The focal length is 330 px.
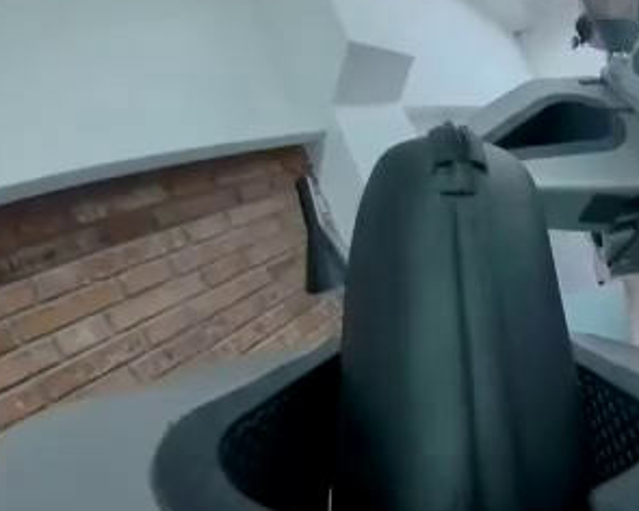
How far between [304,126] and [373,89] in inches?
12.64

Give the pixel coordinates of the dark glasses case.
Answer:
(453,360)

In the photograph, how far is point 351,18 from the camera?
1010 millimetres

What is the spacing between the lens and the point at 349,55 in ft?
3.268

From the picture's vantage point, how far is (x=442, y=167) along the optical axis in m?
0.071

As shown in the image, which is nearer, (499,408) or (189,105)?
(499,408)

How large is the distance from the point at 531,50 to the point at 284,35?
4.405 m

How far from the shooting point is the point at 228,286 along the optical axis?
0.961 meters

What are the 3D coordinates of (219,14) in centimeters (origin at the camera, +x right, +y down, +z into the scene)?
(-41.0, -79.2, 100.2)

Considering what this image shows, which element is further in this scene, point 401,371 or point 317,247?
point 317,247

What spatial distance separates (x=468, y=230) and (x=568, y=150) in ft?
0.287

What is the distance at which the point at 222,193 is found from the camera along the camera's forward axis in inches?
39.54

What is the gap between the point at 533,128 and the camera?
130 mm

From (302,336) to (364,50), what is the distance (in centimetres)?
96.3

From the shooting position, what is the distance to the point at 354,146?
1.093 metres

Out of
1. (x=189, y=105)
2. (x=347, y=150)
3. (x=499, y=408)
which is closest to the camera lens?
(x=499, y=408)

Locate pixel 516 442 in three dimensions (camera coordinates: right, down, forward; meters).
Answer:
(0.035, 0.039, 0.055)

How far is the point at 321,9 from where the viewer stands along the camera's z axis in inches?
39.43
